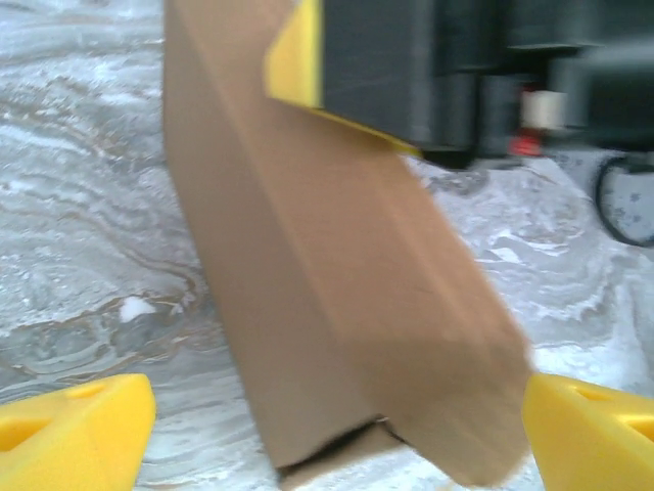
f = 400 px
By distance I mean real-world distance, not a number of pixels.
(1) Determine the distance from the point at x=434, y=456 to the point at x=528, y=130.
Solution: 10.1 cm.
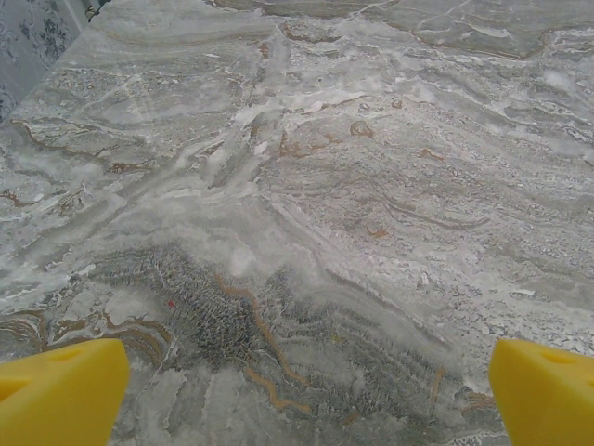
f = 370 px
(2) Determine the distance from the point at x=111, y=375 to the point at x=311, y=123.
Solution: 17.8 cm.
